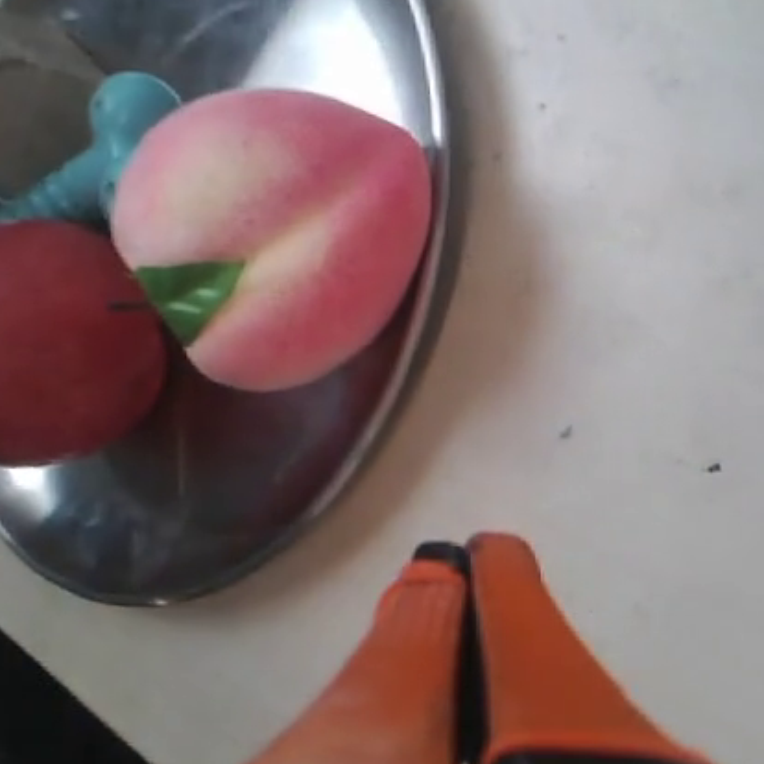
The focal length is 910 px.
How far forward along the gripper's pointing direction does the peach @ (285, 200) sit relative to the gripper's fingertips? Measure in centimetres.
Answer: Still 9.6 centimetres.
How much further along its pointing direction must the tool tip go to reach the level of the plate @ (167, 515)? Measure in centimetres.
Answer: Approx. 15.2 centimetres.
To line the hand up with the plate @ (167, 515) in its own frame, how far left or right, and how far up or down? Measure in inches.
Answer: The gripper should go 3.7 inches to the left and 2.8 inches down.
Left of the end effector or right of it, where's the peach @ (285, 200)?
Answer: The answer is left.
